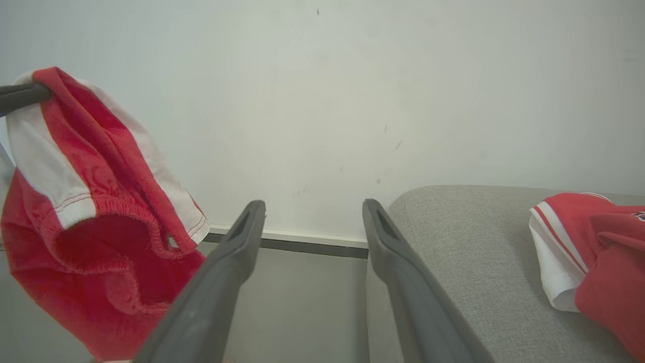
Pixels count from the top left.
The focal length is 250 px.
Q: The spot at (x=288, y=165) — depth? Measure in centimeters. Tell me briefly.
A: In this image, the depth of the spot at (x=288, y=165) is roughly 58.4 centimeters.
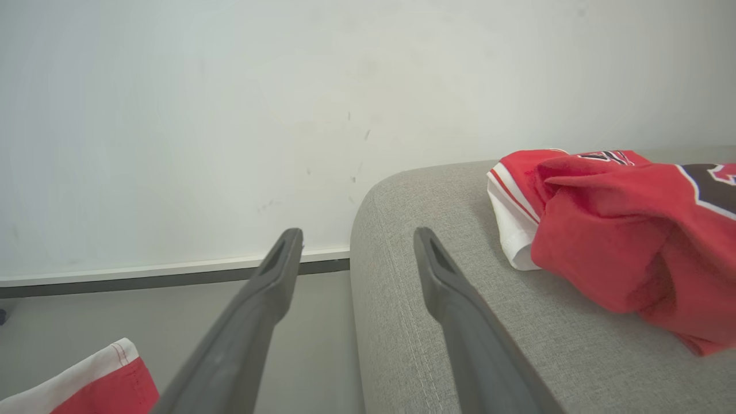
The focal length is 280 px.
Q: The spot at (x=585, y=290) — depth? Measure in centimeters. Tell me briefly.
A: In this image, the depth of the spot at (x=585, y=290) is roughly 17.5 centimeters.
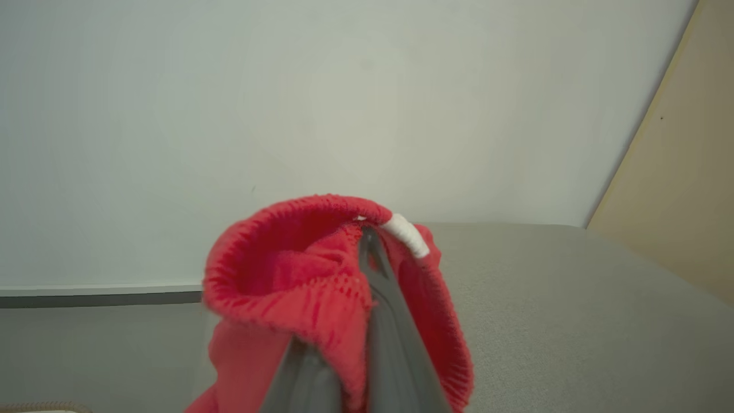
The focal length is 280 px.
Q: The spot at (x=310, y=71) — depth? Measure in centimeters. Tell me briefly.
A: In this image, the depth of the spot at (x=310, y=71) is roughly 59.2 centimeters.
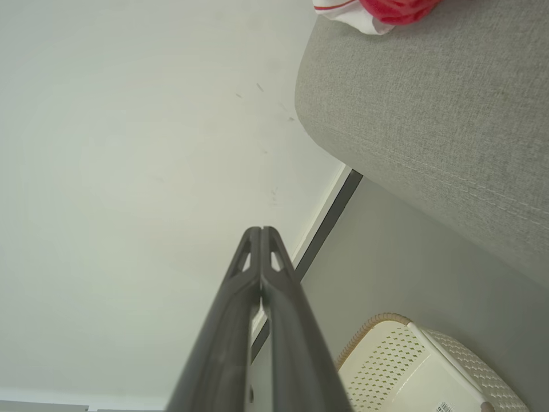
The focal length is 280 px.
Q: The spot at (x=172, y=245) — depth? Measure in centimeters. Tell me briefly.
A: In this image, the depth of the spot at (x=172, y=245) is roughly 70.1 centimeters.
